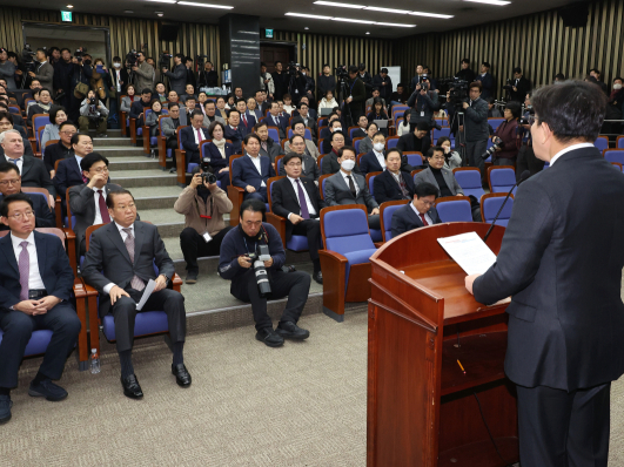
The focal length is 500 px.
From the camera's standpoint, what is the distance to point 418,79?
310 inches

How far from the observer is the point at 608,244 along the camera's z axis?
4.15 ft

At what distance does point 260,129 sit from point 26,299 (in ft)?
11.8

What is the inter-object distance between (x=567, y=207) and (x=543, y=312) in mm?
272

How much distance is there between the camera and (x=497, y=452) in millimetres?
1930

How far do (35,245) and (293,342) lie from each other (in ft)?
5.43

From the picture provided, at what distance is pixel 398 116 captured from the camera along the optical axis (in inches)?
365

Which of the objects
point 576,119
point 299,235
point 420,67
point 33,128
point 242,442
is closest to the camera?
point 576,119

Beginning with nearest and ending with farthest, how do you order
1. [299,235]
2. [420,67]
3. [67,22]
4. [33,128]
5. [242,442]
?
[242,442] → [299,235] → [33,128] → [420,67] → [67,22]

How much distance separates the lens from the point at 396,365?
1.50 metres

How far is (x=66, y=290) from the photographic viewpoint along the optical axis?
2.74m

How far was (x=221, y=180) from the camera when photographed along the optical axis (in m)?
5.38

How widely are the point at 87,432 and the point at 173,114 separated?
17.8ft

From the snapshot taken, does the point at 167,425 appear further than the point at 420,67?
No

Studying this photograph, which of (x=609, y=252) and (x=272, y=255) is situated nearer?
(x=609, y=252)

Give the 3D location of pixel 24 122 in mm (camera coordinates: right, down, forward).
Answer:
(-3750, -1446, 6438)

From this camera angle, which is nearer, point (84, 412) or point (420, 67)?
point (84, 412)

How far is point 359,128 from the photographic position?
300 inches

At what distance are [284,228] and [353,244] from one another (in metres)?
0.71

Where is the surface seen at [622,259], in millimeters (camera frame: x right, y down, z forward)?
(792, 68, 1316)

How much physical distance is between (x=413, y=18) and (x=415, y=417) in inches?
439

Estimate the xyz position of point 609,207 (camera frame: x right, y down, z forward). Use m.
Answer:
(0.72, -0.06, 1.25)

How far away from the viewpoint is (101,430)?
2.31 metres
